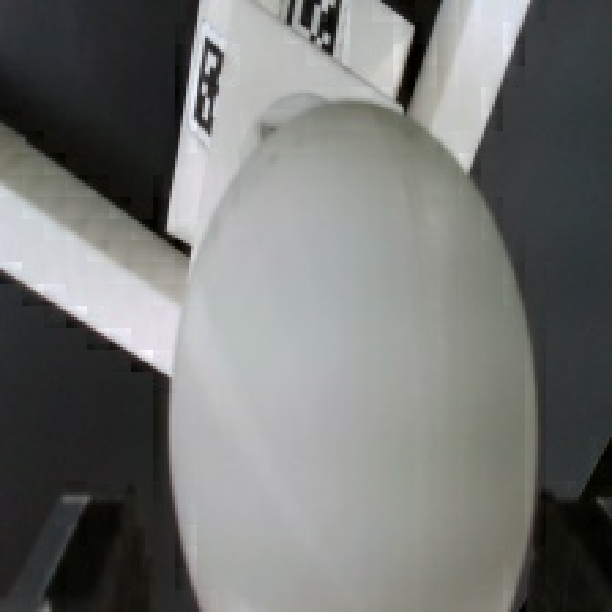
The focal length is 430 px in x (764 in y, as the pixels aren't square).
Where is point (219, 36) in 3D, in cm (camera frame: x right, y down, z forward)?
(-3.6, -5.9, 17.0)

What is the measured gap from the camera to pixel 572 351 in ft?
0.786

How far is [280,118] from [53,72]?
121 mm

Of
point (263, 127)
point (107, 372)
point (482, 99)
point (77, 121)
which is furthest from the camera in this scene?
point (107, 372)

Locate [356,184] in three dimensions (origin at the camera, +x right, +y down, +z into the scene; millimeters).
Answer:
(7, -10, 65)

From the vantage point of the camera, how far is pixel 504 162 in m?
0.210

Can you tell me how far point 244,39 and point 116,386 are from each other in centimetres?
14.2

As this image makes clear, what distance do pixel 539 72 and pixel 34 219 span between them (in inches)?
8.69

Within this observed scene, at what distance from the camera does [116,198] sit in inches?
7.83

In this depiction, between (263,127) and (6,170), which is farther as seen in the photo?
(6,170)

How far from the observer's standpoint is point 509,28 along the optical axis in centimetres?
16.4

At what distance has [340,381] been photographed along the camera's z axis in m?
0.061

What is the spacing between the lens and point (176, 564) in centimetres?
25.2

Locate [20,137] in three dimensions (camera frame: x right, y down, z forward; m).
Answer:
(-0.126, -0.040, 0.188)

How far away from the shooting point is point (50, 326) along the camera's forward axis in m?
0.211

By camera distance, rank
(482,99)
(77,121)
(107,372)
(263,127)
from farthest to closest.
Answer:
(107,372) → (77,121) → (482,99) → (263,127)

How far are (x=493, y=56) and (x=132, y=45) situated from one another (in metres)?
0.147

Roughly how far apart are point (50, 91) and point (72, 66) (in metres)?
0.012

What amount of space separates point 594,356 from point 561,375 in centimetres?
1.9

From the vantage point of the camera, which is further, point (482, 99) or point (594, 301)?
point (594, 301)

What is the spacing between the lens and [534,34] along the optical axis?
0.197 m

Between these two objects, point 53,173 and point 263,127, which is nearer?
point 263,127

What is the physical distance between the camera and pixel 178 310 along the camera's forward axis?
184mm
